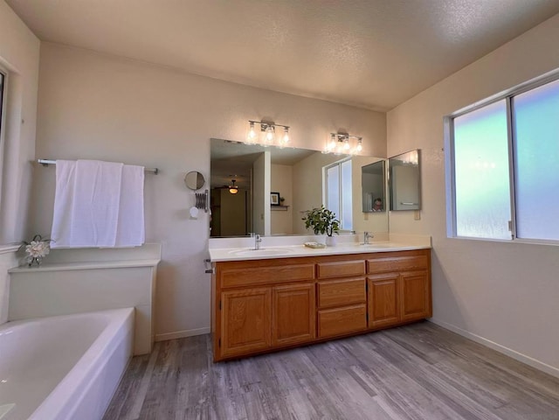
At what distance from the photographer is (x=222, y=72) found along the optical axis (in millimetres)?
2324

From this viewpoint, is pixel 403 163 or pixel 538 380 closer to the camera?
pixel 538 380

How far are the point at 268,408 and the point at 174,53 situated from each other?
9.00 ft

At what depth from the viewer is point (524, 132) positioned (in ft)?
6.30

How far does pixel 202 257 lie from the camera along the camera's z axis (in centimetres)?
231

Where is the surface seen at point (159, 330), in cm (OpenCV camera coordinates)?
(-109, 109, 217)

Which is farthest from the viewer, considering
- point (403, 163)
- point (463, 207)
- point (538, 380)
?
point (403, 163)

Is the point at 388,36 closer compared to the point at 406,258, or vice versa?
the point at 388,36

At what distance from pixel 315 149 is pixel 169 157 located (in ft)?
5.16

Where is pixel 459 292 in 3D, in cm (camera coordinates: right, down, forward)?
(173, 79, 229)

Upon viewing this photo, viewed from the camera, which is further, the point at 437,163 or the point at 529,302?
the point at 437,163

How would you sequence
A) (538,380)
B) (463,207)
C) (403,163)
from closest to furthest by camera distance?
(538,380), (463,207), (403,163)

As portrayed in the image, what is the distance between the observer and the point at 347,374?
5.61 feet

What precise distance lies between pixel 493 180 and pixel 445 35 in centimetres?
128

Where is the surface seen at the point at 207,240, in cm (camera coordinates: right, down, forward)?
(-70, 29, 234)

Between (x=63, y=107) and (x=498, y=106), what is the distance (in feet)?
12.2

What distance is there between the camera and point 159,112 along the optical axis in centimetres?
224

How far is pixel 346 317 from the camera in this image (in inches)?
85.1

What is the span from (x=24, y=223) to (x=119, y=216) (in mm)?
646

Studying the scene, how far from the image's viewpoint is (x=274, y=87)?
2590mm

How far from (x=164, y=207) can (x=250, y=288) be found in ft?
3.63

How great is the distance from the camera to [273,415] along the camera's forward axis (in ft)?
4.44

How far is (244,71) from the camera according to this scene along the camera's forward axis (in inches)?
90.7
